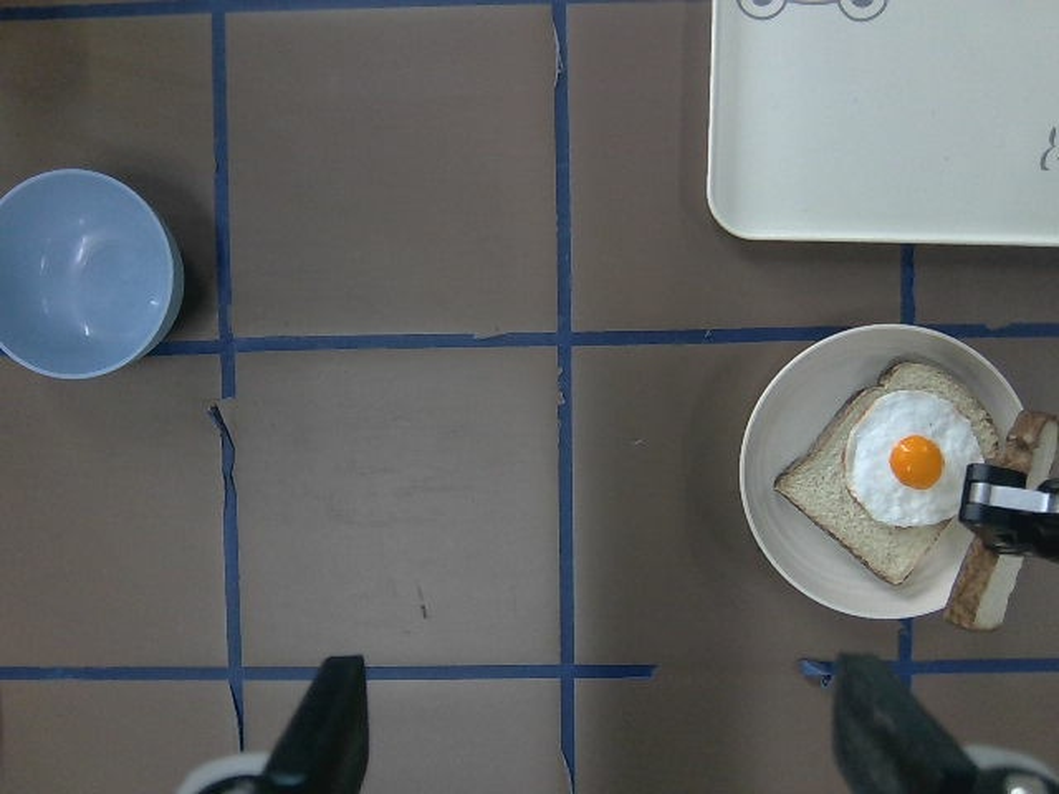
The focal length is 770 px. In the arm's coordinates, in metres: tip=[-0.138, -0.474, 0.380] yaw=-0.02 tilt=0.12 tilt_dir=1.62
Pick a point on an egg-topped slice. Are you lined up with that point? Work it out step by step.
Egg-topped slice: at (914, 445)
Going straight down, the gripper lands at: (562, 486)
Gap right in the picture ≈ 0.234 m
Gap up in the picture ≈ 0.026 m
Picture right, in the arm's axes = (cos(yaw), sin(yaw)) = (cos(-0.02), sin(-0.02)) = (1.000, -0.020)
Picture up, in the arm's axes = (-sin(yaw), cos(yaw)) = (0.020, 1.000)
Move = gap right × picture right + gap up × picture up = 0.234 × (1.000, -0.020) + 0.026 × (0.020, 1.000) = (0.235, 0.021) m
Goal = tip + move = (-0.138, -0.474) + (0.235, 0.021) = (0.097, -0.453) m
Distance to move = √(0.235² + 0.021²) = 0.236 m
Lined up (within 0.02 m)? 0.236 ≥ 0.02, so no
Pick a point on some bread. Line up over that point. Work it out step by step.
Bread: at (814, 480)
Going straight down, the gripper lands at: (562, 486)
Gap right in the picture ≈ 0.172 m
Gap up in the picture ≈ 0.003 m
Picture right, in the arm's axes = (cos(yaw), sin(yaw)) = (cos(-0.02), sin(-0.02)) = (1.000, -0.020)
Picture up, in the arm's axes = (-sin(yaw), cos(yaw)) = (0.020, 1.000)
Move = gap right × picture right + gap up × picture up = 0.172 × (1.000, -0.020) + 0.003 × (0.020, 1.000) = (0.172, 0.000) m
Goal = tip + move = (-0.138, -0.474) + (0.172, 0.000) = (0.034, -0.474) m
Distance to move = √(0.172² + 0.000²) = 0.172 m
Already lined up (within 0.02 m)? 0.172 ≥ 0.02, so no
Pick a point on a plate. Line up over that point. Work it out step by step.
Plate: at (839, 364)
Going straight down, the gripper lands at: (562, 486)
Gap right in the picture ≈ 0.192 m
Gap up in the picture ≈ 0.082 m
Picture right, in the arm's axes = (cos(yaw), sin(yaw)) = (cos(-0.02), sin(-0.02)) = (1.000, -0.020)
Picture up, in the arm's axes = (-sin(yaw), cos(yaw)) = (0.020, 1.000)
Move = gap right × picture right + gap up × picture up = 0.192 × (1.000, -0.020) + 0.082 × (0.020, 1.000) = (0.194, 0.078) m
Goal = tip + move = (-0.138, -0.474) + (0.194, 0.078) = (0.056, -0.396) m
Distance to move = √(0.194² + 0.078²) = 0.209 m
Already lined up (within 0.02 m)? 0.209 ≥ 0.02, so no
